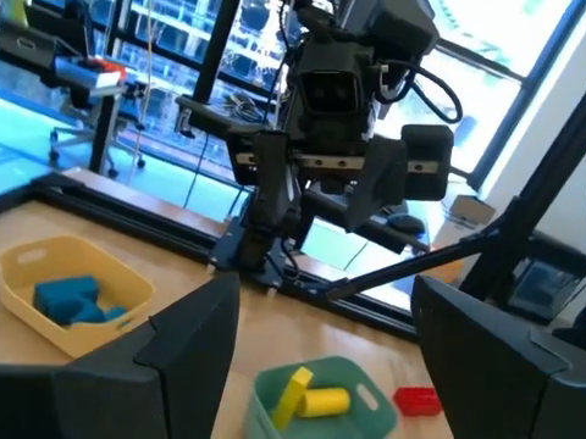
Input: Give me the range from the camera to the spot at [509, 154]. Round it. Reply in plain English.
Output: The estimated depth of the spot at [509, 154] from the camera is 10 ft.
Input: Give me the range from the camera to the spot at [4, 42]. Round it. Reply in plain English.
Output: The estimated depth of the spot at [4, 42] from the camera is 5 ft.
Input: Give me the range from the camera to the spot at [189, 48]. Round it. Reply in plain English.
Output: The estimated depth of the spot at [189, 48] from the camera is 10 ft.
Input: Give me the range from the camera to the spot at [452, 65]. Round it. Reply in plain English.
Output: The estimated depth of the spot at [452, 65] from the camera is 10 ft.
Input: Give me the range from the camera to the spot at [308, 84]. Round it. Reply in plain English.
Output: The estimated depth of the spot at [308, 84] from the camera is 1 ft.
